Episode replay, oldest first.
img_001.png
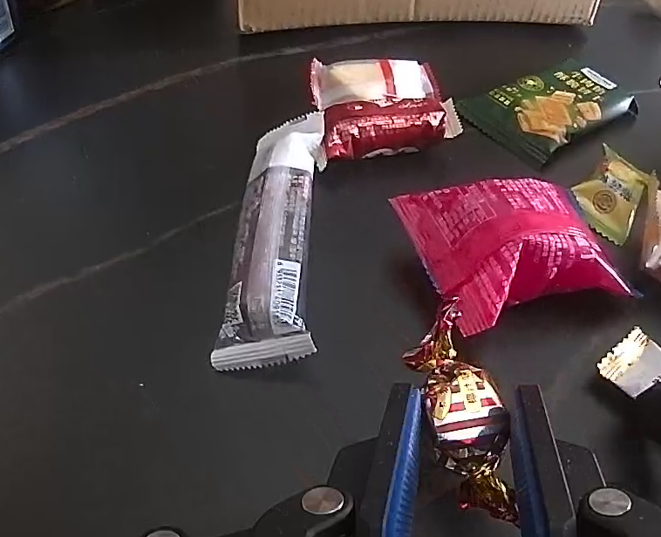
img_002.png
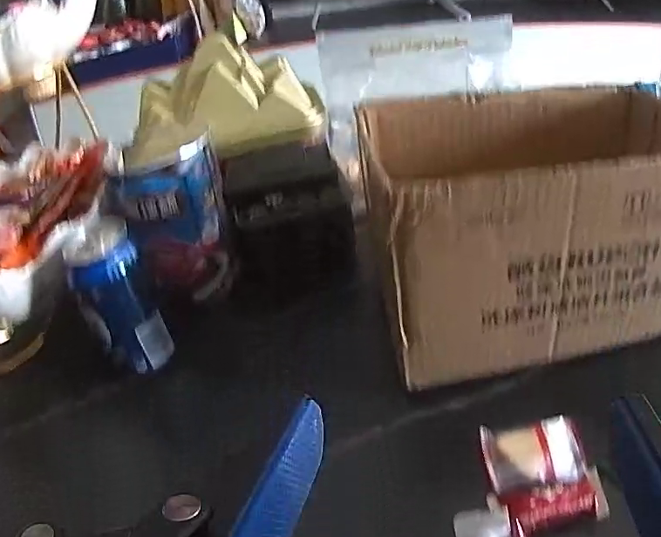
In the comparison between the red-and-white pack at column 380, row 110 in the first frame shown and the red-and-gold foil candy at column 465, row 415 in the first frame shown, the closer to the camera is the red-and-gold foil candy.
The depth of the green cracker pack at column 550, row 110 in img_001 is 23.1cm.
